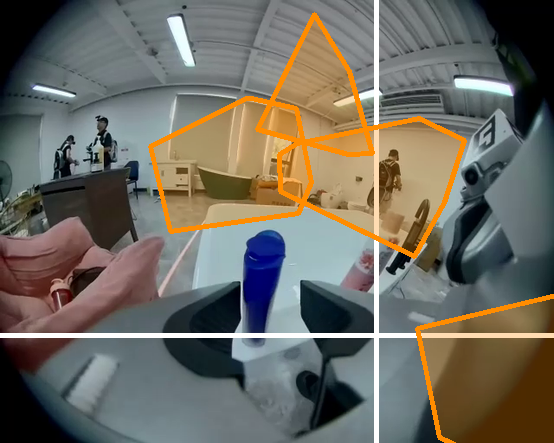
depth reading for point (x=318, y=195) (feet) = 15
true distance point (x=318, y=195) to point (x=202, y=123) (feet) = 14
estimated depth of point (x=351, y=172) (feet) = 13
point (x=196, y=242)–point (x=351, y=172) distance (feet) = 15
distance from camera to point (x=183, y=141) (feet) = 9
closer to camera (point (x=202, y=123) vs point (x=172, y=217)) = point (x=172, y=217)
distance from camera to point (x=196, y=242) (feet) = 4
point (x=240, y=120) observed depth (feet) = 10
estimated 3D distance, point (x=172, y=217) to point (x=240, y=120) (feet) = 10
